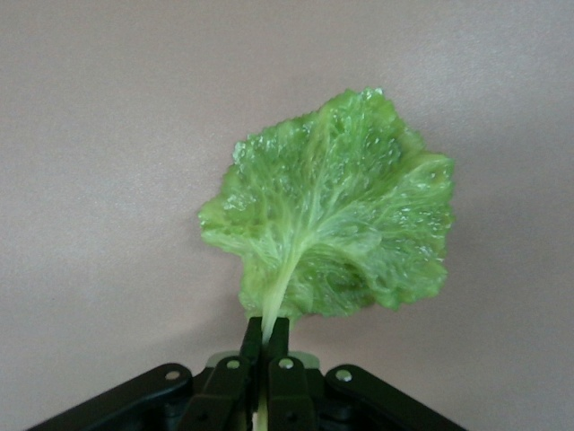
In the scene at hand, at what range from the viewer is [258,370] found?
5.25 inches

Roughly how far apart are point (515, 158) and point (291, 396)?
0.567 feet

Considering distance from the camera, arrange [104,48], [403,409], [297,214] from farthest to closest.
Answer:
[104,48], [297,214], [403,409]

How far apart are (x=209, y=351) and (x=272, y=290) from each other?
0.071 metres

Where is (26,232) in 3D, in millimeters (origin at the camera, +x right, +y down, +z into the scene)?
(-141, 7, 185)

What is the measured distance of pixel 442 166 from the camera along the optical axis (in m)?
0.159

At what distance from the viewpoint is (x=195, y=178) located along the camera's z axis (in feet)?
0.602

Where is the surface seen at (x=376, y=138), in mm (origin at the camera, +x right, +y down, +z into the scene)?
(40, -37, 162)

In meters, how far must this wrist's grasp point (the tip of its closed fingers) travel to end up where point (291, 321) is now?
0.029

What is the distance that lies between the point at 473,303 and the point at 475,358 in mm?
33

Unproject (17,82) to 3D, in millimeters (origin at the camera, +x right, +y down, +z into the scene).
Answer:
(-139, -70, 176)

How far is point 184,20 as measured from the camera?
0.175 metres

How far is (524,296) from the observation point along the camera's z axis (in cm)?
19.5

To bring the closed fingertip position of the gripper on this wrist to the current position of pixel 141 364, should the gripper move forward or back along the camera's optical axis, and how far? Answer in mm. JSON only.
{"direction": "forward", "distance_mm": 30}

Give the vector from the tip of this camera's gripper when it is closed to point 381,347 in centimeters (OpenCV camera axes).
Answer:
(6.2, 1.1, 3.2)

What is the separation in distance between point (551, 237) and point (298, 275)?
14.5 centimetres

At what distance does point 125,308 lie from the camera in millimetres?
190

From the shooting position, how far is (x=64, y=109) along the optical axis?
0.178 m

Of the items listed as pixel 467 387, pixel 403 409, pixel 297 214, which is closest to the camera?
pixel 403 409

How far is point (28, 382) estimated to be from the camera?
194 millimetres

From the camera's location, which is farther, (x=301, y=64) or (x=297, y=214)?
(x=301, y=64)

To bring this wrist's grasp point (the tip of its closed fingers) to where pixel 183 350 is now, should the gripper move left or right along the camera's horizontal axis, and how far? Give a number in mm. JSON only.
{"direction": "left", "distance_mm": 49}

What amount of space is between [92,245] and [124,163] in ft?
0.156

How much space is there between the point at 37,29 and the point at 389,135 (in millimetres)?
183

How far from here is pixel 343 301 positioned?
6.56 inches

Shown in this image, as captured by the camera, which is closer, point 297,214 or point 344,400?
point 344,400

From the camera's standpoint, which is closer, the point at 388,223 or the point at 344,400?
the point at 344,400
